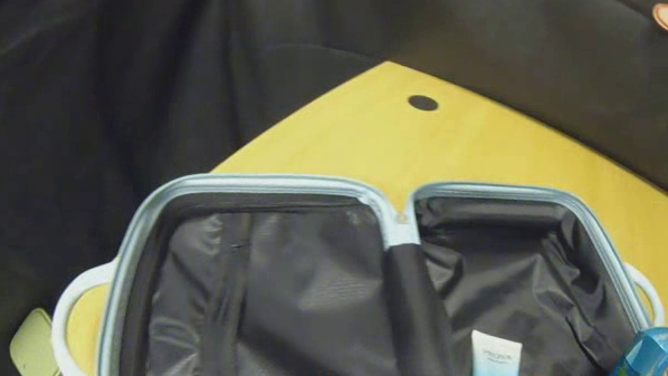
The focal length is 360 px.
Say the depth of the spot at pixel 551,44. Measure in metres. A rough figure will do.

about 0.50m

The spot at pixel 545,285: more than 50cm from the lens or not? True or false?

false

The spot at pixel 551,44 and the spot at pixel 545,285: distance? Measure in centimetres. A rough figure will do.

about 47cm

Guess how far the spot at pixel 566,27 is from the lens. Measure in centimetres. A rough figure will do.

about 46cm

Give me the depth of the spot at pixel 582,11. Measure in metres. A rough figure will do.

about 0.42m

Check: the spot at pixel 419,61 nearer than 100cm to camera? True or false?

true

